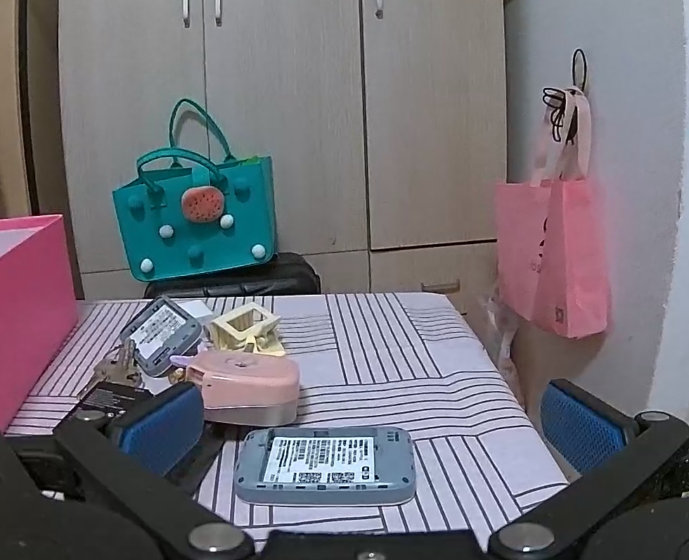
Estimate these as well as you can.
<question>How far is the surface at (611,554) from where the picture was taken (cm)?</question>
<answer>5.0 centimeters.</answer>
<question>Please tell me whether the surface at (199,207) or the surface at (351,91) is farther from the camera.</question>
<answer>The surface at (351,91).</answer>
<question>Can you estimate how far the surface at (364,202) is from the surface at (340,353) (cm)?</question>
<answer>83.6 centimeters.</answer>
<question>Which is further into the scene, the surface at (340,353) or the surface at (364,202)?</question>
<answer>The surface at (364,202).</answer>
